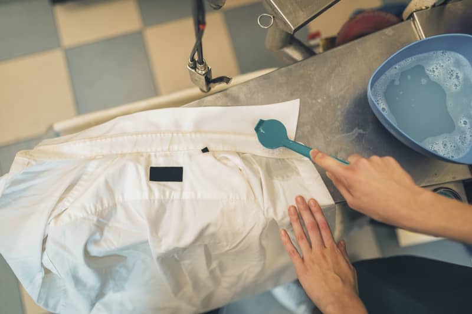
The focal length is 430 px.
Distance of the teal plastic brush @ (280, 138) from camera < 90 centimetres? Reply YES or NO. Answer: YES.
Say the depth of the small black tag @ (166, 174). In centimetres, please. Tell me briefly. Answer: The small black tag @ (166, 174) sits about 67.2 centimetres away.
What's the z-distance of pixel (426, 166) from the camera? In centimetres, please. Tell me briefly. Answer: It's about 70.9 centimetres away.
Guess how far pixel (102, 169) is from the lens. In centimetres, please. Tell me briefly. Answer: Roughly 66.6 centimetres from the viewpoint.
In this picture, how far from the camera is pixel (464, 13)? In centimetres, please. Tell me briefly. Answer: About 73.1 centimetres.
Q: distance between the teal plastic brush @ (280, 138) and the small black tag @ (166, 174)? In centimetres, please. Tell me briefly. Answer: About 19.0 centimetres apart.
